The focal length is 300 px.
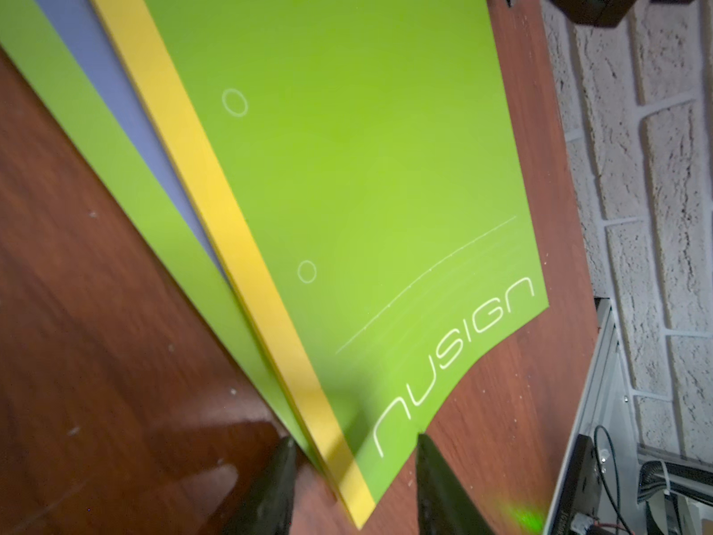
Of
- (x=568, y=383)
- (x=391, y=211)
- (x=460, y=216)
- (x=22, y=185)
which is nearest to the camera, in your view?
(x=22, y=185)

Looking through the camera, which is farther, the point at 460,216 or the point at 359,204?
the point at 460,216

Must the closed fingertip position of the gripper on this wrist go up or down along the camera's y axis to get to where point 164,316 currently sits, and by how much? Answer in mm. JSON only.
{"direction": "up", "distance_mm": 41}

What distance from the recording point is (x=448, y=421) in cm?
15.3

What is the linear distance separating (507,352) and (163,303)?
0.20 m

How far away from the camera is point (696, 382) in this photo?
15.99 inches

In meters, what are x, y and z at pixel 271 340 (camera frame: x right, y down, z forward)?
(-0.026, 0.021, 0.091)

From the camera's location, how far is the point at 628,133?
1.118 ft

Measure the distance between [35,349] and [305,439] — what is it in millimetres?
73

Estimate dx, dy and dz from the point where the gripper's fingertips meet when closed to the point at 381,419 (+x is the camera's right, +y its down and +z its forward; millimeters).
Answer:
(9, 4, 24)

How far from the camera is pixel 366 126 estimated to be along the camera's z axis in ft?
0.37

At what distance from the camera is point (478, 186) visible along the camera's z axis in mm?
168

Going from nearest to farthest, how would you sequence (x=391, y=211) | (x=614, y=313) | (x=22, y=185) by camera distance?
(x=22, y=185), (x=391, y=211), (x=614, y=313)

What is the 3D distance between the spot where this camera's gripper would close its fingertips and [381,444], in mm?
30

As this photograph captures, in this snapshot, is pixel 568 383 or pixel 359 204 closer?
pixel 359 204

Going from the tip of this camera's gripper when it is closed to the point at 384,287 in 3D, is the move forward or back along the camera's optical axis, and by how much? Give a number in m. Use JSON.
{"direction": "forward", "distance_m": 0.022}

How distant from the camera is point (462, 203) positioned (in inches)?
6.10

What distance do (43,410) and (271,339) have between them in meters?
0.05

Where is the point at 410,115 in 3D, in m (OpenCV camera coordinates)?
(0.023, -0.061, 0.131)

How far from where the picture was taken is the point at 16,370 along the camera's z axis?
0.06 metres

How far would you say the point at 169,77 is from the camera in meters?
0.07

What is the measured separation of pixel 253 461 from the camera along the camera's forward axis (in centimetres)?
9.0

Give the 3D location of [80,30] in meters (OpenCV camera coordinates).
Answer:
(-0.060, -0.049, 0.067)

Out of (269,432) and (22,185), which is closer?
(22,185)

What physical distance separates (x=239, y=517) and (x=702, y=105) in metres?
0.48

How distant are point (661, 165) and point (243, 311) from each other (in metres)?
0.46

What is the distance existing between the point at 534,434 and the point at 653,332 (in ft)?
1.11
